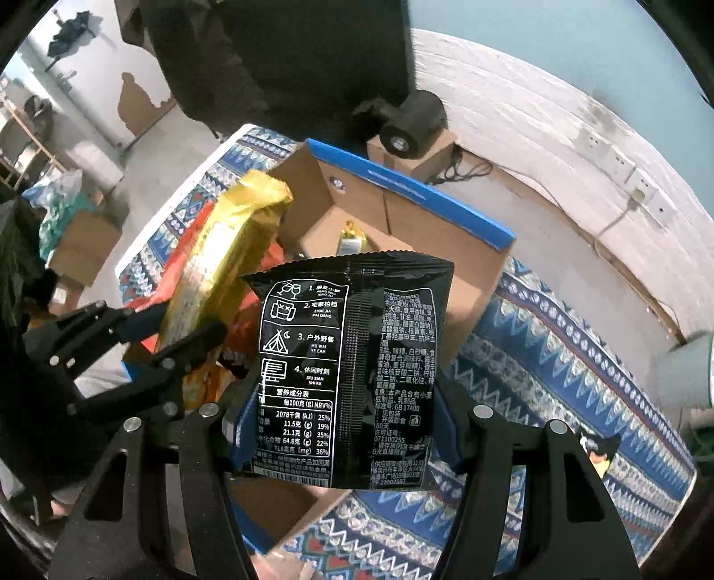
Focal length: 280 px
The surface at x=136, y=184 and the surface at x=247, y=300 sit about 165.1 cm from each other.
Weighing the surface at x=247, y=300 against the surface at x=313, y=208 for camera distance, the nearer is the surface at x=247, y=300.
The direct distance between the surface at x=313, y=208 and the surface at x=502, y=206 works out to 65.2 cm.
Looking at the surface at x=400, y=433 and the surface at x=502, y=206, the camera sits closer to the surface at x=400, y=433.
